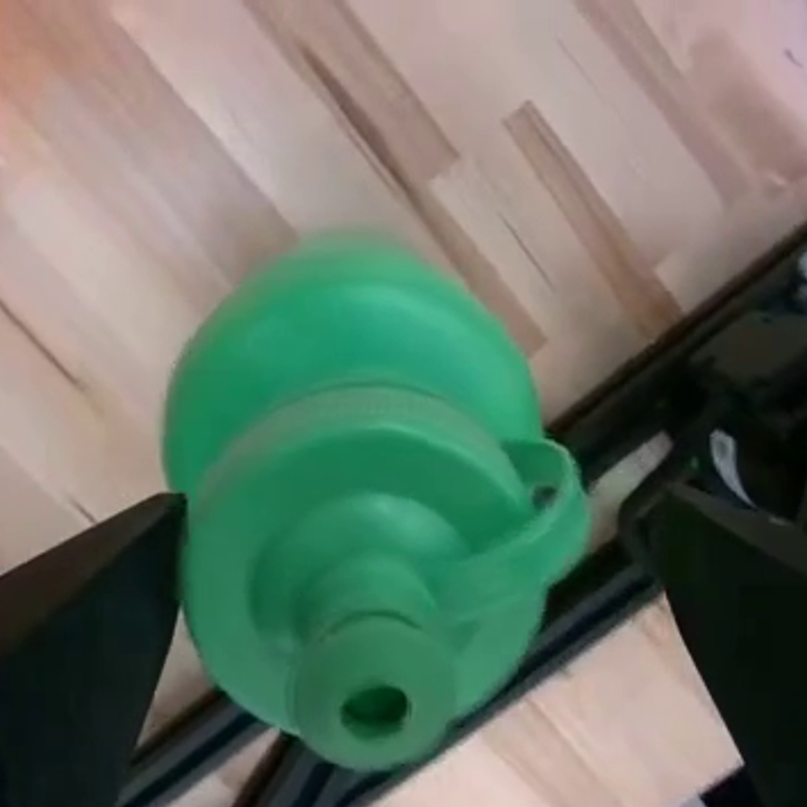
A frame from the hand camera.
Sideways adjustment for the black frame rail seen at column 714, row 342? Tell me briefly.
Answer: Estimate: 9.6 cm right.
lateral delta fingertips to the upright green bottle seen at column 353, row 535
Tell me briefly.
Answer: 1.3 cm left.
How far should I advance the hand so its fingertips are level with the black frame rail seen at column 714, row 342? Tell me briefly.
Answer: 12.5 cm ahead.
